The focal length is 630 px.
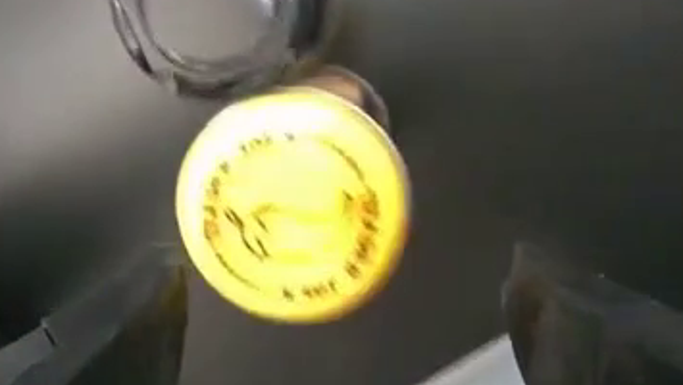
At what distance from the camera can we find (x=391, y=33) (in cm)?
22.6

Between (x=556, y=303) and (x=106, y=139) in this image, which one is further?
(x=106, y=139)

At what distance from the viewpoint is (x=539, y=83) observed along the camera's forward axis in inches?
9.04

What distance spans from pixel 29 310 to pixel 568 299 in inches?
9.67

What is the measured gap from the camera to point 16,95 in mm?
237

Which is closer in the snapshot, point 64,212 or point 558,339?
point 558,339

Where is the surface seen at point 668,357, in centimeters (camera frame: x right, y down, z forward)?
(3.5, 1.7, 7.0)

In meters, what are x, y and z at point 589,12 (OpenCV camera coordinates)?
(0.086, -0.063, 0.222)

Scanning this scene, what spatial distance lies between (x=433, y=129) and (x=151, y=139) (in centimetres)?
10.9

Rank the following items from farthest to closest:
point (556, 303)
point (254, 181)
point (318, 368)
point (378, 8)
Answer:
point (318, 368)
point (378, 8)
point (254, 181)
point (556, 303)

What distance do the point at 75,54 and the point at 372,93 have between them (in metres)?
0.115

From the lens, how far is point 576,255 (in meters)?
0.247

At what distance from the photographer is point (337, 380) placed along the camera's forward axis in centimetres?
26.7

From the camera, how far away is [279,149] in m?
0.124

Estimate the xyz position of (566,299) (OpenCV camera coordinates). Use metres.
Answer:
(0.030, 0.014, 0.088)

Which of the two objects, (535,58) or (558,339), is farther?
(535,58)

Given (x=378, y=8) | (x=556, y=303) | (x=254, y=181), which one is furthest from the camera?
(x=378, y=8)

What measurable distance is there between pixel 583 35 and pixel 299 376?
17.4 centimetres

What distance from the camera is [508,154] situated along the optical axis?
0.237 m

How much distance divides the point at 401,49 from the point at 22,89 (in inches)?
5.89

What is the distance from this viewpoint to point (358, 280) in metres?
0.131

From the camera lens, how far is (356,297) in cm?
13.2
